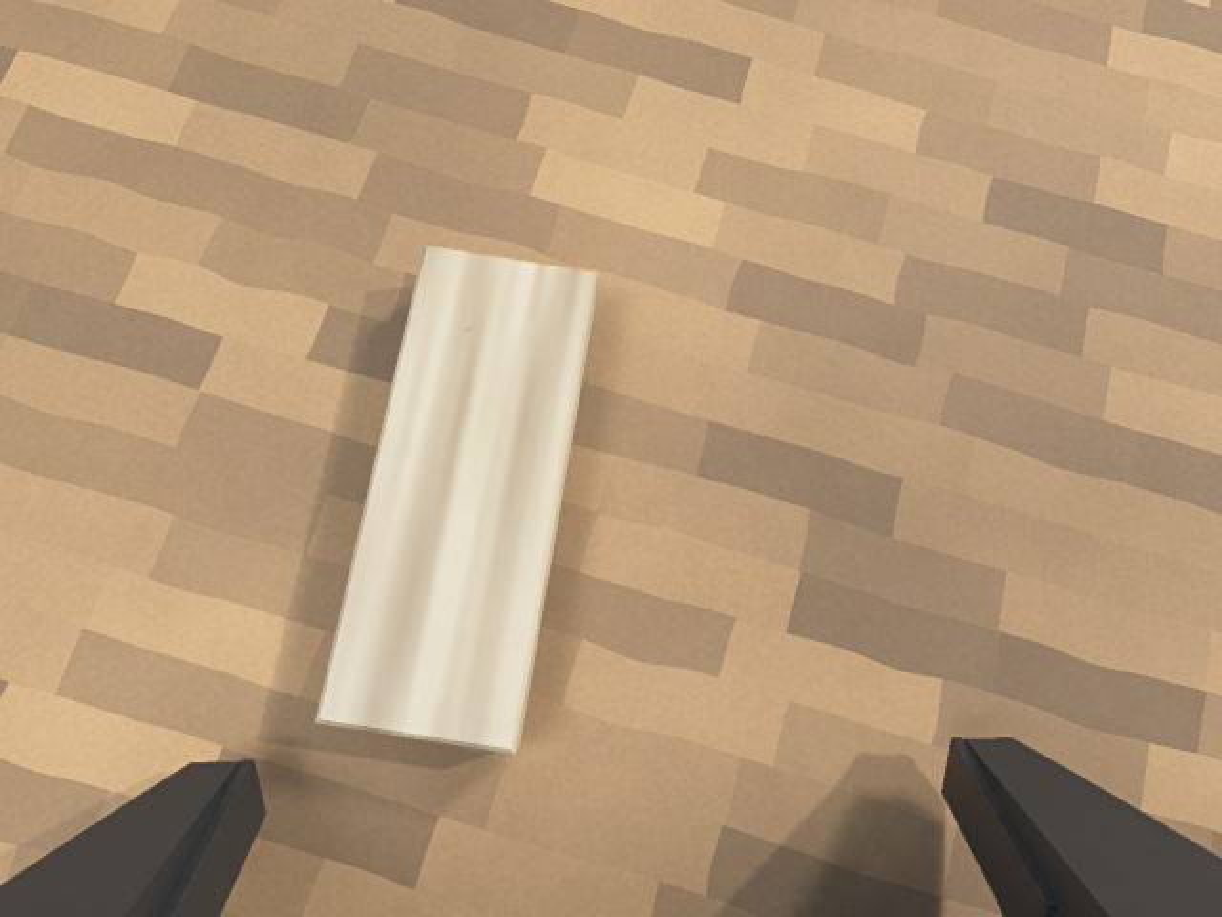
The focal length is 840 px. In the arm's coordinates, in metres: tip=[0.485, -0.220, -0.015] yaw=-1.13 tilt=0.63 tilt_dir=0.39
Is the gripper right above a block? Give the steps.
Block: pixel (463, 505)
Spot straight below the gripper: (603, 768)
Offset right in the image ≈ -0.016 m
Offset up in the image ≈ 0.031 m
Image right, in the arm's axes = (cos(yaw), sin(yaw)) = (cos(-1.13), sin(-1.13)) = (0.427, -0.904)
Image up, in the arm's axes = (-sin(yaw), cos(yaw)) = (0.904, 0.427)
Move = offset right × image right + offset up × image up = -0.016 × (0.427, -0.904) + 0.031 × (0.904, 0.427) = (0.021, 0.028) m
New position = tip + move = (0.485, -0.220) + (0.021, 0.028) = (0.506, -0.192) m
Distance to move = √(0.021² + 0.028²) = 0.035 m
Lined up (within 0.02 m)? 0.035 ≥ 0.02, so no
